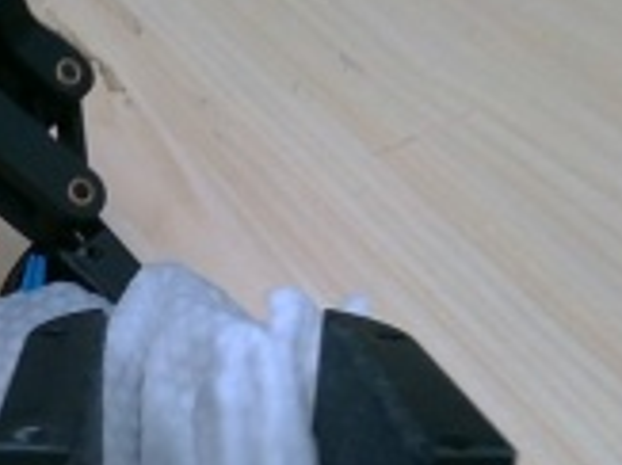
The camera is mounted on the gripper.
From where this photo was taken, how far away is pixel <593, 70> in inches?
13.0 inches
From where this photo was taken, how far away is pixel <574, 127> in inches?
12.0 inches
From where this photo was taken, how far away is pixel <280, 184> in inches?
10.3 inches
From where this photo was taken, how far away is pixel <196, 20> in inches?
12.6 inches
